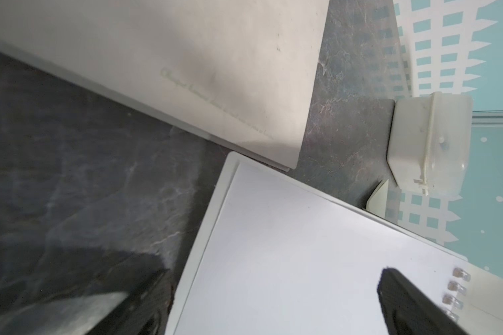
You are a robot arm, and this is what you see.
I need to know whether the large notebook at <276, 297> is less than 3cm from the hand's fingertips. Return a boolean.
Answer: False
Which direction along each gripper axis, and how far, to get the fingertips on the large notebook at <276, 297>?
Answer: Right by 0.3cm, down by 5.8cm, forward by 3.2cm
